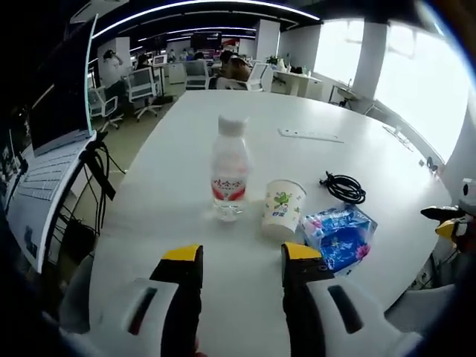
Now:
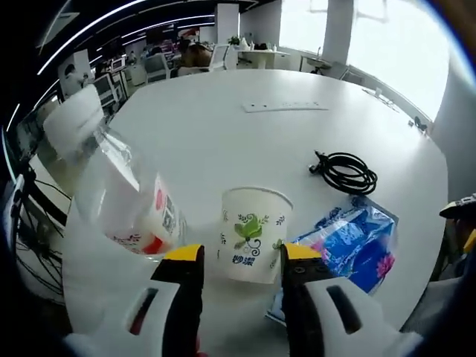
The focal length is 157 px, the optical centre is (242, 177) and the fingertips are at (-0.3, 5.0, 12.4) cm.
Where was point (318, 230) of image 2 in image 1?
[319, 215]
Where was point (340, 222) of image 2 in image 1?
[334, 215]
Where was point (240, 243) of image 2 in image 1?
[277, 206]
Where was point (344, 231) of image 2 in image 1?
[336, 221]
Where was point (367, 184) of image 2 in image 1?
[358, 197]
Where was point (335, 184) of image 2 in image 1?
[334, 194]
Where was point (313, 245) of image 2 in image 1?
[314, 222]
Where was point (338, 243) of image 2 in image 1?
[331, 227]
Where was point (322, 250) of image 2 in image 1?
[319, 226]
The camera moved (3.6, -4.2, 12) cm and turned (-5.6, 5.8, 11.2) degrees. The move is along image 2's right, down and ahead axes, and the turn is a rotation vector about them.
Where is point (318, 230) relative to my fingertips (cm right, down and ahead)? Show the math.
Same point in image 1: (319, 215)
Lens distortion: large, but it mostly cancels out here
Without the rotation = (319, 215) rotated by (5.6, -5.8, -11.2) degrees = (303, 185)
Shift in y = 185 − 230 = -45 px
Pixels from centre = 185 − 177 = 8 px
Depth = (focal length × move down − pixels from centre × move ahead) ÷ shift = (157 × (-4.2) − 8 × 12) ÷ (-45) = (-659.4 − 96) ÷ (-45) = -755.4 ÷ (-45) = 16.8 cm
Right of the camera ≈ 9.2 cm
Down from the camera ≈ 6.5 cm
Offset = (right, down, depth) − fingertips = (9.2, 6.5, 16.8) − (-0.3, 5.0, 12.4) = (9.5, 1.5, 4.4) cm
Between the fingers? no
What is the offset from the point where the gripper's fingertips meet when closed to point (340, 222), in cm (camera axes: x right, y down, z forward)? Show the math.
Same point in image 1: (334, 215)
Lens distortion: too large to triangulate
Depth ≈ 16.5 cm
Right of the camera ≈ 12.3 cm
Down from the camera ≈ 5.7 cm
Offset = (right, down, depth) − fingertips = (12.3, 5.7, 16.5) − (-0.3, 5.0, 12.4) = (12.6, 0.7, 4.1) cm
Between the fingers? no
